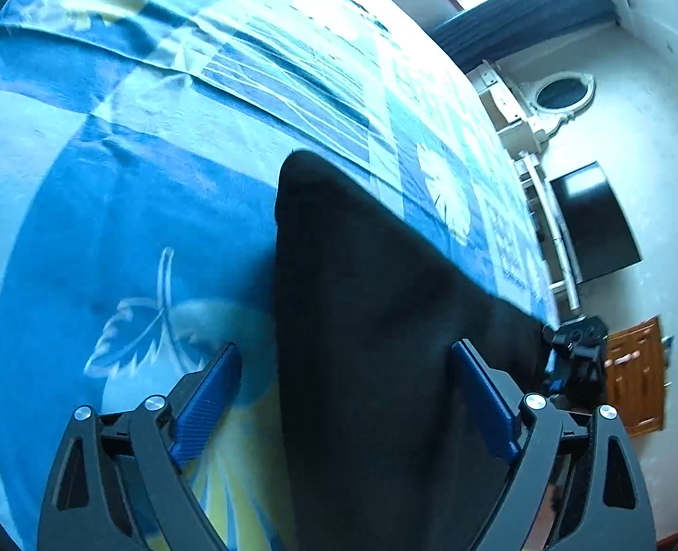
Looking at pixel (x=213, y=117) and pixel (x=547, y=120), what sits nearer the lens is pixel (x=213, y=117).
The photo places pixel (x=294, y=66) at a depth of 0.188 meters.
Out of pixel (x=408, y=409) and pixel (x=450, y=150), the one further from the camera is pixel (x=450, y=150).
The range from the camera to pixel (x=402, y=165) is 0.251 meters.
Pixel (x=502, y=198) sits 0.574 meters from the camera.
